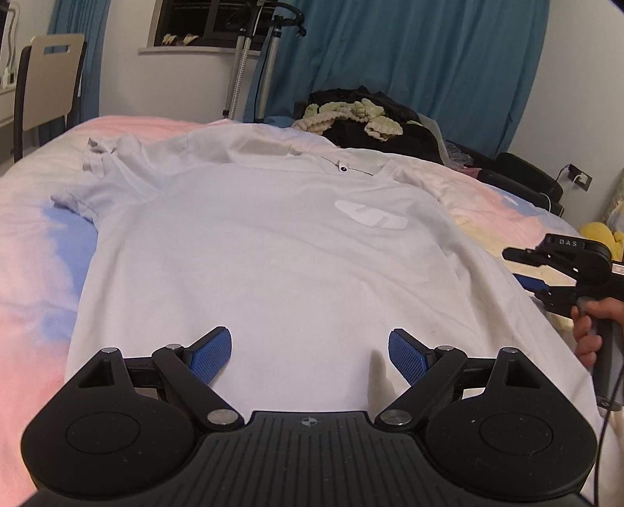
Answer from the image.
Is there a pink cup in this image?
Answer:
No
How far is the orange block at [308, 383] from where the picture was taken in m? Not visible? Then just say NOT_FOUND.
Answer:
NOT_FOUND
